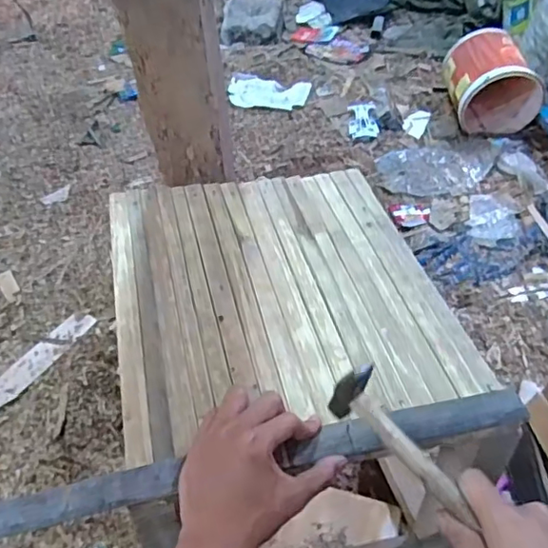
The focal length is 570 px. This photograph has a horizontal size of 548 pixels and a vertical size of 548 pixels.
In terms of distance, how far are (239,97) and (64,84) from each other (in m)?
0.505

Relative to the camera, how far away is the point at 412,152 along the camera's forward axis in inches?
51.93

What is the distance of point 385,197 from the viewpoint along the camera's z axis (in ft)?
4.022

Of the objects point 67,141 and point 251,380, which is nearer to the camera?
point 251,380

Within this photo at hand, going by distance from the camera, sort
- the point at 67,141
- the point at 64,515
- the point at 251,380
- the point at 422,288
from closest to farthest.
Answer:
1. the point at 64,515
2. the point at 251,380
3. the point at 422,288
4. the point at 67,141

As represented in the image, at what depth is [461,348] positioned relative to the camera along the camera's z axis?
53.8 cm

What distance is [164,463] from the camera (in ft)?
1.482

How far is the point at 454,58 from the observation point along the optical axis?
1329 millimetres

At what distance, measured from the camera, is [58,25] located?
1759 millimetres

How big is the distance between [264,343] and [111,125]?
1.060 metres

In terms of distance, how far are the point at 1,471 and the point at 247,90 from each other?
41.74 inches

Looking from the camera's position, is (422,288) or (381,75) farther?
(381,75)

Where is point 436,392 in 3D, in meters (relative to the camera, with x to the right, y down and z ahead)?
(0.141, 0.103, 0.504)

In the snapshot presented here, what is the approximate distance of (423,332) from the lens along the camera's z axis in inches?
21.80

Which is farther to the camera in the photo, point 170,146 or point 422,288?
point 170,146

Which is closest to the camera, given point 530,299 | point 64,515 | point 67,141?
point 64,515

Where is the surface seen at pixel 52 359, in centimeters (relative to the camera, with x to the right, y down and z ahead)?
(-37.5, 14.4, 94.3)

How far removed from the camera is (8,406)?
2.904ft

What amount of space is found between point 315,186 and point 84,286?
0.551 metres

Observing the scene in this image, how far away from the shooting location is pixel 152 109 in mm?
716

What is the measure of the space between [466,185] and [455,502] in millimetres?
997

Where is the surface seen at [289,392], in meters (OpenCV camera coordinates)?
(0.013, 0.104, 0.503)

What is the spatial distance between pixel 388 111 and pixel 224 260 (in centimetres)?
91.5
